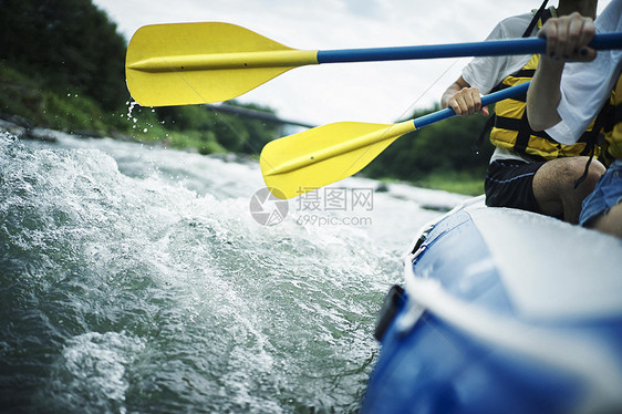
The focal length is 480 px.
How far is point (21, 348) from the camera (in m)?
1.050
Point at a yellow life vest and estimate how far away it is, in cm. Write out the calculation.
Position in the image: (520, 127)
Edges: (496, 89), (572, 156)
Size in pixels = sqrt((572 - 496)**2 + (156 - 89)**2) = 101 px
True size ~ 29.6 cm
Depth = focal length * true size / size in pixels = 480 * 29.6 / 101 = 140.7 cm
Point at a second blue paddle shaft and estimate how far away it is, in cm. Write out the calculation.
Position in the image: (484, 103)
Edges: (414, 123), (530, 82)
Size in pixels = sqrt((530 - 414)**2 + (123 - 82)**2) = 123 px
True size ~ 38.2 cm
Depth = focal length * true size / size in pixels = 480 * 38.2 / 123 = 149.1 cm
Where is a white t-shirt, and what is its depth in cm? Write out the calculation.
Position in the image: (500, 69)
Edges: (493, 161), (505, 19)
Size in pixels = sqrt((505 - 493)**2 + (161 - 19)**2) = 143 px
True size ~ 44.7 cm
Depth = focal length * true size / size in pixels = 480 * 44.7 / 143 = 150.0 cm
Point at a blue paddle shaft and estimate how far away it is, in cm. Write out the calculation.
Position in the image: (457, 50)
Edges: (318, 57), (621, 41)
Size in pixels = sqrt((621 - 318)**2 + (57 - 41)**2) = 303 px
True size ~ 75.2 cm
Depth = focal length * true size / size in pixels = 480 * 75.2 / 303 = 119.1 cm
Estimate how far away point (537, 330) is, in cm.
73.9
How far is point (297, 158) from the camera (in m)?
1.843
